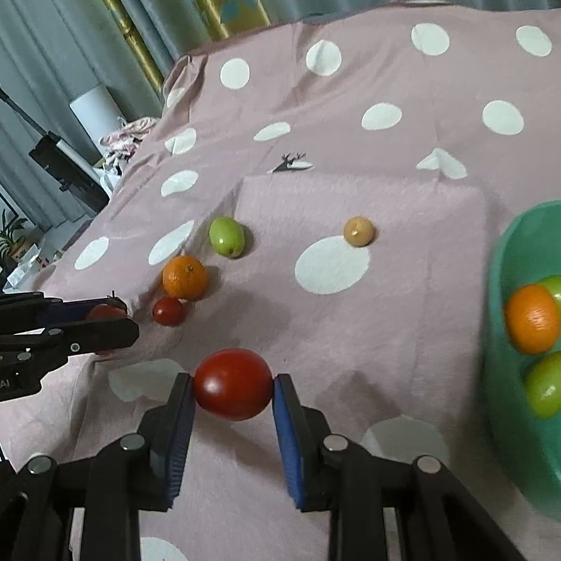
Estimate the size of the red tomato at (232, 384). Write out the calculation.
Physical span ~ 3.0 cm
Edge pixels: (194, 384), (272, 384)
Span in pixels = 272 - 194 = 78 px
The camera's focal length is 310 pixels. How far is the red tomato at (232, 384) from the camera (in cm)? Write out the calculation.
Depth = focal length * physical span / span in pixels = 310 * 3.0 / 78 = 11.9 cm
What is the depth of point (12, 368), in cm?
10.7
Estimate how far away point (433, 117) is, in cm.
33.2
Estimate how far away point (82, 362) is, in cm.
29.8
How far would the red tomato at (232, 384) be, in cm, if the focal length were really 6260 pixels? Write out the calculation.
Depth = focal length * physical span / span in pixels = 6260 * 3.0 / 78 = 240.8 cm
